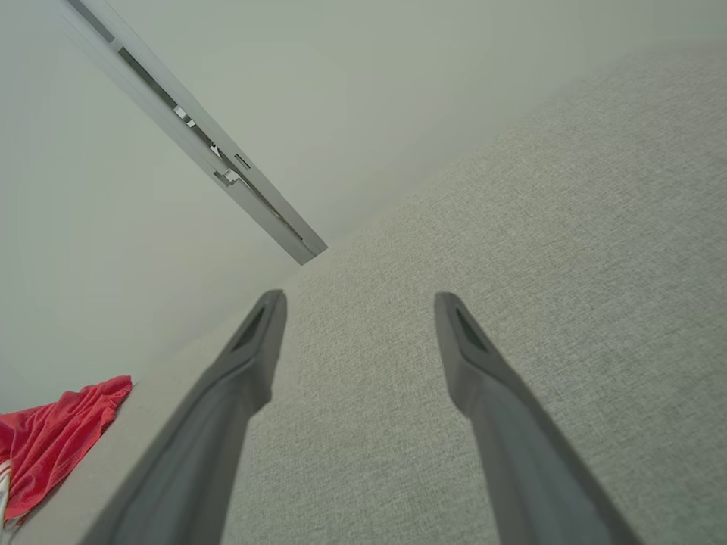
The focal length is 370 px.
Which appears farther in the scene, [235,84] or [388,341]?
[235,84]

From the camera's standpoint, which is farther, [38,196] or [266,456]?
[38,196]

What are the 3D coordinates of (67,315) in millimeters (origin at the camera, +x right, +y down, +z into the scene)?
(-690, 100, 822)

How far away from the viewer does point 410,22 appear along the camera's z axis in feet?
1.999

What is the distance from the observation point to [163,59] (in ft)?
1.944

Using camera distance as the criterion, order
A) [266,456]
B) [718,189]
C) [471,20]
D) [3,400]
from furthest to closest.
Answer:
[3,400]
[471,20]
[266,456]
[718,189]

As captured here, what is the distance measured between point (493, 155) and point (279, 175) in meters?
0.449

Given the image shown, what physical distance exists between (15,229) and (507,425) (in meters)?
0.975

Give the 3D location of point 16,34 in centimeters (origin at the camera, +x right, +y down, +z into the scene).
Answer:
(-55.7, -38.4, 54.1)

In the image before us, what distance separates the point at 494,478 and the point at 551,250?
0.682 ft

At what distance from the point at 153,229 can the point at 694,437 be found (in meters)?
0.832

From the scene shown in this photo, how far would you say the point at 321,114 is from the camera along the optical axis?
2.191ft

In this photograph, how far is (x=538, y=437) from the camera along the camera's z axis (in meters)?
0.067

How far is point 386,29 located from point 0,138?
0.711m

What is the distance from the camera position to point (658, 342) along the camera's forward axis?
17.4cm

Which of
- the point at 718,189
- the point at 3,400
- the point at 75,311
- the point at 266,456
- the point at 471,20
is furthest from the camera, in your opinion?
the point at 3,400

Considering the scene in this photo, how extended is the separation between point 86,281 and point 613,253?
94.2 cm

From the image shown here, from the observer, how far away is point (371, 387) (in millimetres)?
253

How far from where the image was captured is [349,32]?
607mm

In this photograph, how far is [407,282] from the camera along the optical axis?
0.308 m

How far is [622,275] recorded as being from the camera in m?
0.206

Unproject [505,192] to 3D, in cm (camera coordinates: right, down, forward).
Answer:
(12.0, -6.7, 32.0)

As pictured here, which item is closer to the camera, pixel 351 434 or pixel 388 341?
pixel 351 434
